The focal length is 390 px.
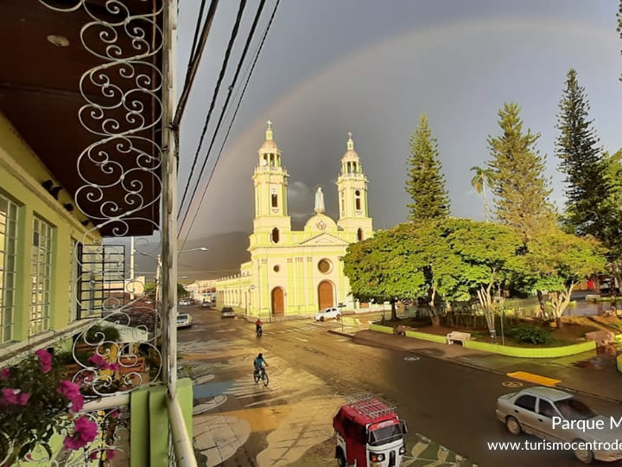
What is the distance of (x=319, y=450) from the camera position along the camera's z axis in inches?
346

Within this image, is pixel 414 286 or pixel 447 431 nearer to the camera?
pixel 447 431

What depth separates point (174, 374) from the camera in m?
2.50

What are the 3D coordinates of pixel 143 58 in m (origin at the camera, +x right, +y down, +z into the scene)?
(-1.09, -1.14, 2.55)

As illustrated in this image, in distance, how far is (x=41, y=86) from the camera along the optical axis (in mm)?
3104

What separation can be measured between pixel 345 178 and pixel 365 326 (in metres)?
23.7

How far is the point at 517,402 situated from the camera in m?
8.99

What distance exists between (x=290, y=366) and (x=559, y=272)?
644 inches

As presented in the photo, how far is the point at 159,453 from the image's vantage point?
2416 mm

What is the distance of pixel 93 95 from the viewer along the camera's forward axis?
323cm

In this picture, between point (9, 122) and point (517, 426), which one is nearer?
point (9, 122)

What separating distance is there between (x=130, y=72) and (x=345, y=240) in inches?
1785

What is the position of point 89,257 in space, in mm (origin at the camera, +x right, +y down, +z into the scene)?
(-5606, 607, 9898)

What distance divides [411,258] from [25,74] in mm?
22952

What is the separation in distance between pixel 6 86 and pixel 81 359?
3321 millimetres

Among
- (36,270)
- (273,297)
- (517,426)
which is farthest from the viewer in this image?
(273,297)

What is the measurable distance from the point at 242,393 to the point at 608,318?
24013mm

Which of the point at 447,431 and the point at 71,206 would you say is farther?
the point at 447,431

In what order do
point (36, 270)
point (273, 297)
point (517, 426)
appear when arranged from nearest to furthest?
1. point (36, 270)
2. point (517, 426)
3. point (273, 297)

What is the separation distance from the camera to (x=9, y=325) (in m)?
4.24

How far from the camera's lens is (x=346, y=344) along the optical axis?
23.7 meters

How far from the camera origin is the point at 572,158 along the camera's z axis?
30.9 m

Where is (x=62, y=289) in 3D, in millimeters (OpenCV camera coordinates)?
(-4093, 923, 6448)
